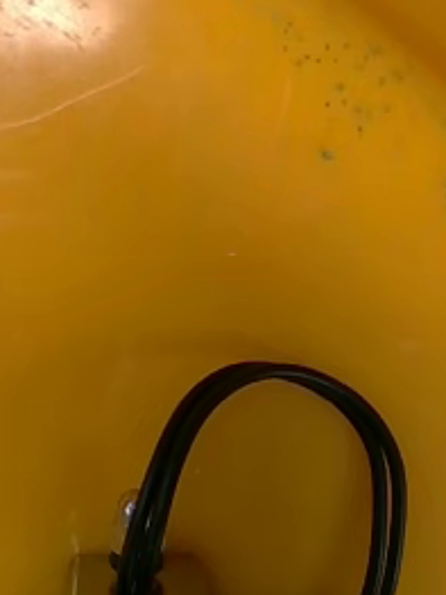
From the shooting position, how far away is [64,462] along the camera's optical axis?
103 millimetres

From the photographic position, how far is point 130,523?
0.328 ft

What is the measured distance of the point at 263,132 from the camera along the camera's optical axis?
0.337 feet

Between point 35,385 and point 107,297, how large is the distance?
0.043 feet

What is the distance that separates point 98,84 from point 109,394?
0.036m

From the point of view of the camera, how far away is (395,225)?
0.107 m

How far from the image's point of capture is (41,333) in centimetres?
10.1

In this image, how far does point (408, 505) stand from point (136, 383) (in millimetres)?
36

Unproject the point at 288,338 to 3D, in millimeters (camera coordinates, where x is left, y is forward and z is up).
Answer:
(-7, 106, -5)

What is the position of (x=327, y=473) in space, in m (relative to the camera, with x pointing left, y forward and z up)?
(-0.012, 0.109, -0.021)

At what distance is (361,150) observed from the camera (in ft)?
0.344

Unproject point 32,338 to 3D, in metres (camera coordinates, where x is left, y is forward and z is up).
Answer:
(0.022, 0.101, -0.005)

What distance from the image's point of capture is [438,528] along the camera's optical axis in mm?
112

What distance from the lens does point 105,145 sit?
10.0 centimetres

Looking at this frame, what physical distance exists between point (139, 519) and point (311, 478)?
2.2cm

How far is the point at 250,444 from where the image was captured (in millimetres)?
107

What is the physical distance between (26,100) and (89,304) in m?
0.024
